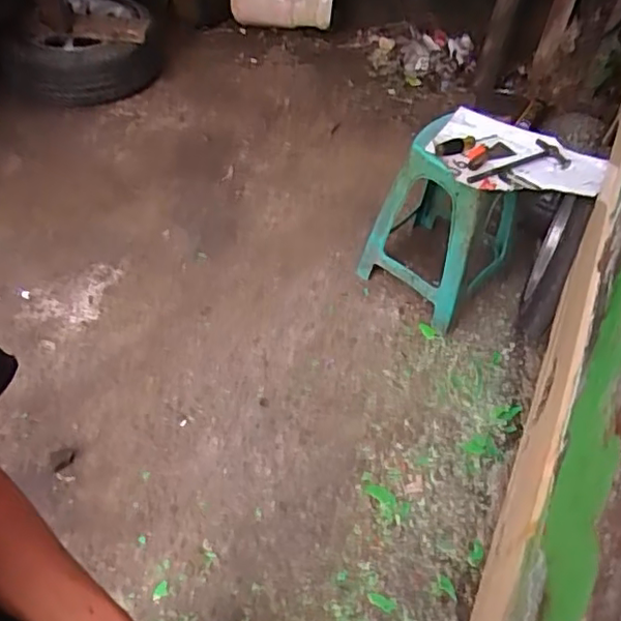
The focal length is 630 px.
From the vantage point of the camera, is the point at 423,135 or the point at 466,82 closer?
the point at 423,135

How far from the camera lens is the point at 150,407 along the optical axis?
152.8 centimetres

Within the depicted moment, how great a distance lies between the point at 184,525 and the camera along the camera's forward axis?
136.3 cm

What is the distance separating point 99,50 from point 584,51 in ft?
5.82

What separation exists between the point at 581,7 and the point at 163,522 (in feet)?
7.28

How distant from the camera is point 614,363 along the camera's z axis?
741 millimetres

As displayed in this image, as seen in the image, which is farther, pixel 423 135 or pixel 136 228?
pixel 136 228

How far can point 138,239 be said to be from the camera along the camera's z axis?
1.89 m

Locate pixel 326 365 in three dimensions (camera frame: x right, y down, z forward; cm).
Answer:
(4.1, 14.1, 159.7)

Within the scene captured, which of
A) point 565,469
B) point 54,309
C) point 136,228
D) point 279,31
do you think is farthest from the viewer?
point 279,31

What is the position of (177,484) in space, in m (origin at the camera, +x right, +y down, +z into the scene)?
(-0.303, 0.397, 1.428)

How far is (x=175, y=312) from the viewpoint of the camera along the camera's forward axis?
5.565 feet

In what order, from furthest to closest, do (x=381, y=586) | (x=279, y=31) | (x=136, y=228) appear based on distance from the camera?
(x=279, y=31)
(x=136, y=228)
(x=381, y=586)

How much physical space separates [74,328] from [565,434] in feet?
4.16

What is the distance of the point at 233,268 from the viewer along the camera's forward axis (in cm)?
183.1

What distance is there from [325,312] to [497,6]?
145.3cm

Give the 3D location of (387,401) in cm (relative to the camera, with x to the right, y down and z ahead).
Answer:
(19.1, 22.5, 155.6)

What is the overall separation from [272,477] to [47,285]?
866mm

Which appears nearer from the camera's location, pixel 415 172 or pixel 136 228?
pixel 415 172

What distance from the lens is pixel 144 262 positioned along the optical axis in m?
1.88

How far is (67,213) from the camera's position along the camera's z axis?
1965mm

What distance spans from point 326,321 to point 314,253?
0.23 metres

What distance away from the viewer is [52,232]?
1.93 m
